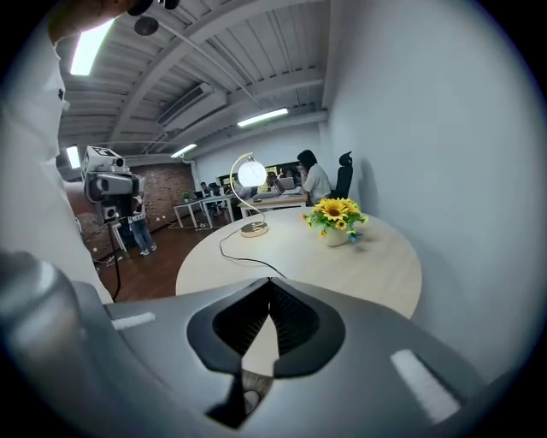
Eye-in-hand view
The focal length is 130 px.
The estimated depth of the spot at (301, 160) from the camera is 5.0 feet.
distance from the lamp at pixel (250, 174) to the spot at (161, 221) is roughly 16.4 feet
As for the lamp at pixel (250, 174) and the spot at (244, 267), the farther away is the lamp at pixel (250, 174).
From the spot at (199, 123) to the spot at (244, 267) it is 11.2 feet.
